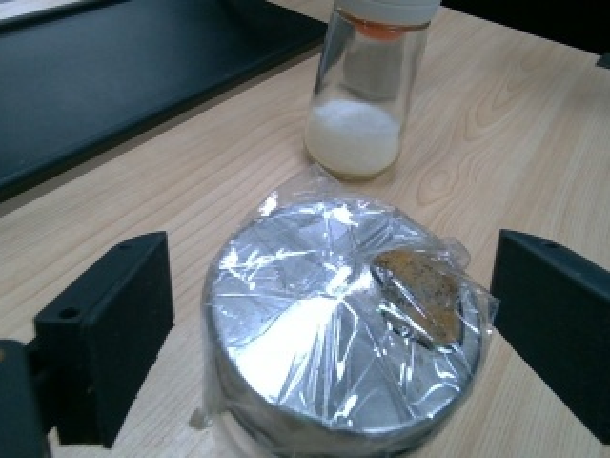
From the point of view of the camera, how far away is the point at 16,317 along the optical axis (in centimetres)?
19.3

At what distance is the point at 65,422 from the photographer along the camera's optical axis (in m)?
0.07

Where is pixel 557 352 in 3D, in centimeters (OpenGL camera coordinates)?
(4.9, -2.4, -8.2)

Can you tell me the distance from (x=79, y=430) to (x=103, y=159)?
0.853ft

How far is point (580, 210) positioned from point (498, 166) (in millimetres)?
68

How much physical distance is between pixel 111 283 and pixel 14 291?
0.576 ft

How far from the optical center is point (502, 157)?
0.36 m

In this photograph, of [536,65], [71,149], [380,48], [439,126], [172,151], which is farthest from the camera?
[536,65]

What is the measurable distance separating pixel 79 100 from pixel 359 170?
0.22 metres

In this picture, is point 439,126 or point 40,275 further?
point 439,126

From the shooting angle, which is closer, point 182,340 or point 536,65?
point 182,340

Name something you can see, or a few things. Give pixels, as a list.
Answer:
- jar (344,323)

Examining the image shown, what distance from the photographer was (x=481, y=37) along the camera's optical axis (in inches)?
21.96

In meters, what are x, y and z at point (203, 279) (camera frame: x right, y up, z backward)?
(-0.056, -0.028, -0.227)

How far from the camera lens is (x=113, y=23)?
0.41m

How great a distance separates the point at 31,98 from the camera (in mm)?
302

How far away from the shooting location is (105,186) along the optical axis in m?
0.27

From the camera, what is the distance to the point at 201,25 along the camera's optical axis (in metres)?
0.43
